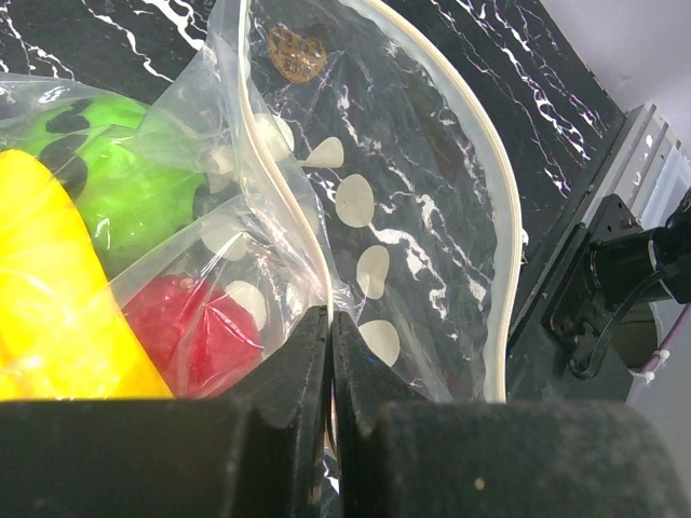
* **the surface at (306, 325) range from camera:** 12.4 centimetres
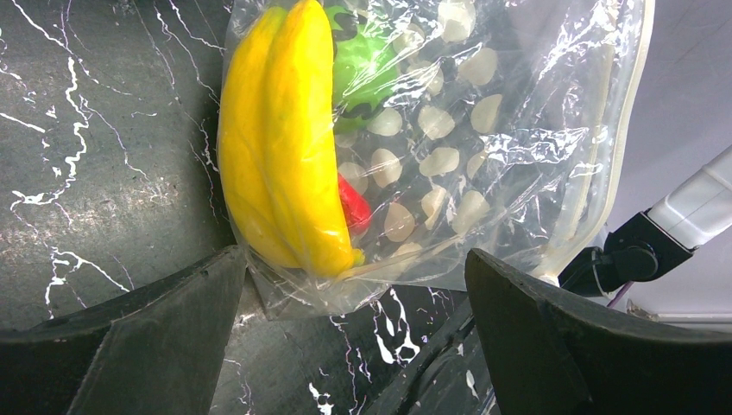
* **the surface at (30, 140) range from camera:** 17.1 centimetres
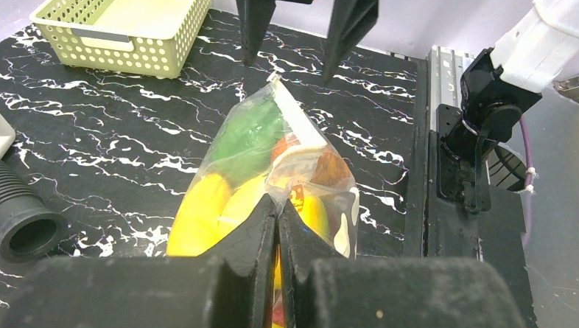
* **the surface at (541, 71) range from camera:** 34.9 centimetres
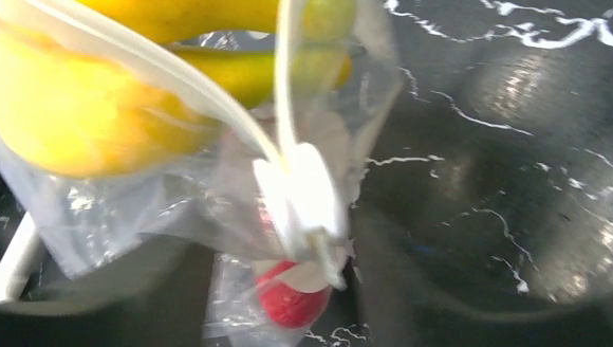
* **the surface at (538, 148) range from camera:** 19.0 centimetres
